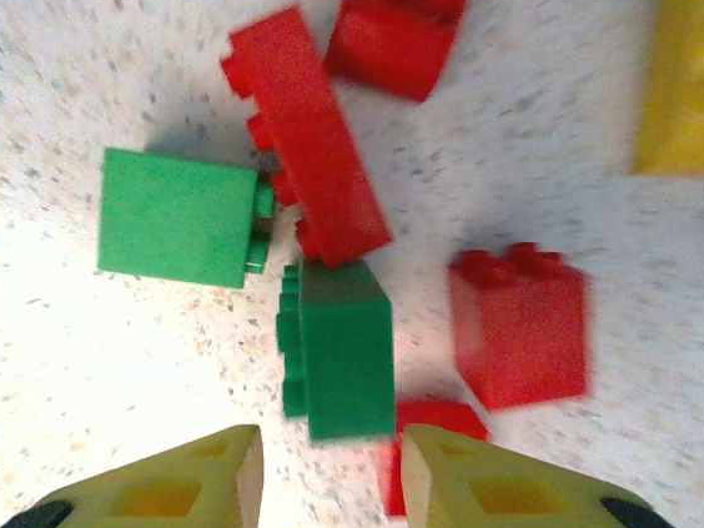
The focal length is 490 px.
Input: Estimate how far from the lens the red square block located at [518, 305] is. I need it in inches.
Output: 5.3 inches
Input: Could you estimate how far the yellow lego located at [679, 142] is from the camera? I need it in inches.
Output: 5.6 inches
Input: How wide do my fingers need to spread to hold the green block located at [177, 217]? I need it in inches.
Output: 1.5 inches
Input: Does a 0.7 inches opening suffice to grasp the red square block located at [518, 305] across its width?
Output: No
